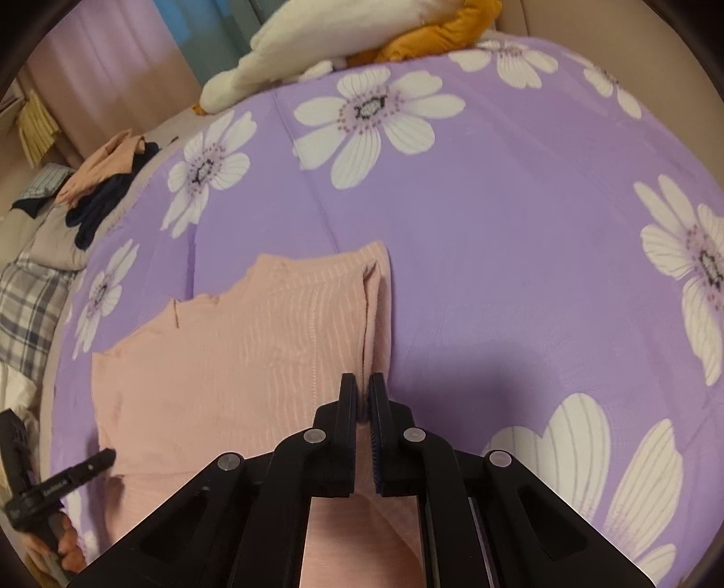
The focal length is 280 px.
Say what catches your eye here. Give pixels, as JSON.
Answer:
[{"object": "orange cloth", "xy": [430, 40]}]

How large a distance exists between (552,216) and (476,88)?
0.256m

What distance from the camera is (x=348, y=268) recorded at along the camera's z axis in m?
0.197

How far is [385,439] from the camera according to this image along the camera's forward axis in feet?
0.254

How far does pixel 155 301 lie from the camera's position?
0.934 feet

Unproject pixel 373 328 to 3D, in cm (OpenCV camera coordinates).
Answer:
(0.7, 1.1, 16.6)

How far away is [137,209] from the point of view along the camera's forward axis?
0.447 meters

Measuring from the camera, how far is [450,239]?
0.650 ft

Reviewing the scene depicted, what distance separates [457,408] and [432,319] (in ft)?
0.193

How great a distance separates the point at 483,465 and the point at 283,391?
0.439 ft

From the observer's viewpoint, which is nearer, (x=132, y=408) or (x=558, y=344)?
(x=558, y=344)

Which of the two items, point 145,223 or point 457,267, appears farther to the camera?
point 145,223

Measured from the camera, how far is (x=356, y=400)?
105mm

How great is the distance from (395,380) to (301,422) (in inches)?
2.41

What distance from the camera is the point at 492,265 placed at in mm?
178

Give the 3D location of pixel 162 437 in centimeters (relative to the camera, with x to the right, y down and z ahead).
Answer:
(-17.3, 11.0, 17.9)

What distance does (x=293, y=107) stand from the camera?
343 millimetres

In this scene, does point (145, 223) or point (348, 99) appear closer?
point (348, 99)
